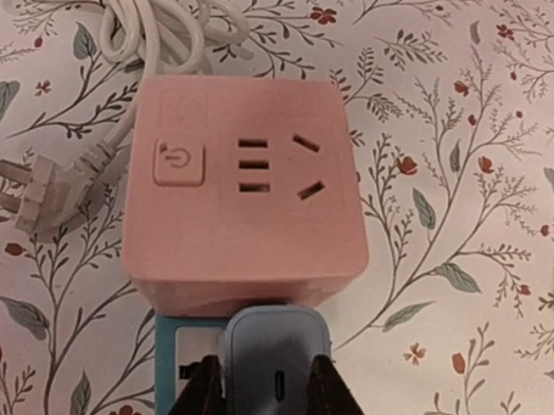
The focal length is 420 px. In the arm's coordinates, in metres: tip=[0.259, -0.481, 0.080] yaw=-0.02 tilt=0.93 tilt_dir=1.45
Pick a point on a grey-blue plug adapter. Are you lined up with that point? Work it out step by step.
Grey-blue plug adapter: at (270, 380)
Going straight down, the gripper lands at: (264, 376)
Offset right in the image ≈ 0.001 m
Offset up in the image ≈ -0.001 m
Image right, in the arm's axes = (cos(yaw), sin(yaw)) = (cos(-0.02), sin(-0.02)) = (1.000, -0.020)
Image up, in the arm's axes = (-sin(yaw), cos(yaw)) = (0.020, 1.000)
Move = offset right · image right + offset up · image up = 0.001 · (1.000, -0.020) + (-0.001) · (0.020, 1.000) = (0.001, -0.001) m
Target = tip + move = (0.259, -0.481) + (0.001, -0.001) = (0.260, -0.482) m
Distance to move = √(0.001² + (-0.001)²) = 0.001 m
Lined up (within 0.02 m)? 0.001 < 0.02, so yes
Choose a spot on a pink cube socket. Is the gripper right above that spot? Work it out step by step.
Pink cube socket: at (238, 191)
Going straight down, the gripper lands at: (264, 376)
Offset right in the image ≈ -0.009 m
Offset up in the image ≈ 0.044 m
Image right, in the arm's axes = (cos(yaw), sin(yaw)) = (cos(-0.02), sin(-0.02)) = (1.000, -0.020)
Image up, in the arm's axes = (-sin(yaw), cos(yaw)) = (0.020, 1.000)
Move = offset right · image right + offset up · image up = -0.009 · (1.000, -0.020) + 0.044 · (0.020, 1.000) = (-0.008, 0.044) m
Target = tip + move = (0.259, -0.481) + (-0.008, 0.044) = (0.251, -0.437) m
Distance to move = √((-0.008)² + 0.044²) = 0.045 m
Lined up (within 0.02 m)? 0.045 ≥ 0.02, so no
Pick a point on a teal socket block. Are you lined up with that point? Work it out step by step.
Teal socket block: at (172, 353)
Going straight down, the gripper lands at: (264, 376)
Offset right in the image ≈ -0.026 m
Offset up in the image ≈ 0.006 m
Image right, in the arm's axes = (cos(yaw), sin(yaw)) = (cos(-0.02), sin(-0.02)) = (1.000, -0.020)
Image up, in the arm's axes = (-sin(yaw), cos(yaw)) = (0.020, 1.000)
Move = offset right · image right + offset up · image up = -0.026 · (1.000, -0.020) + 0.006 · (0.020, 1.000) = (-0.026, 0.007) m
Target = tip + move = (0.259, -0.481) + (-0.026, 0.007) = (0.233, -0.474) m
Distance to move = √((-0.026)² + 0.007²) = 0.027 m
Lined up (within 0.02 m)? 0.027 ≥ 0.02, so no
